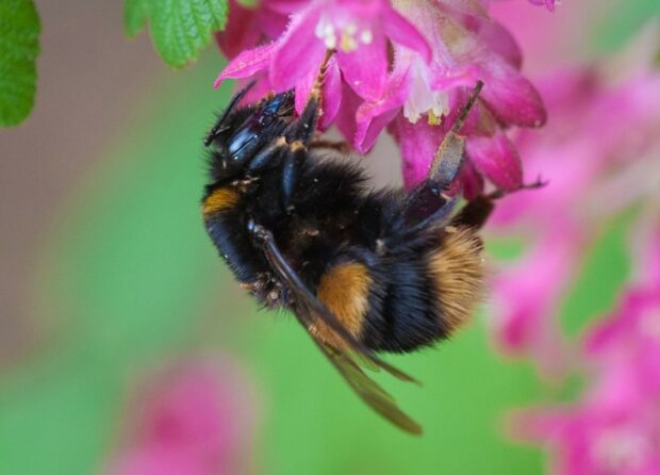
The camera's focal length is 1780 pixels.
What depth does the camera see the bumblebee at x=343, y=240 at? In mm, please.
103 mm
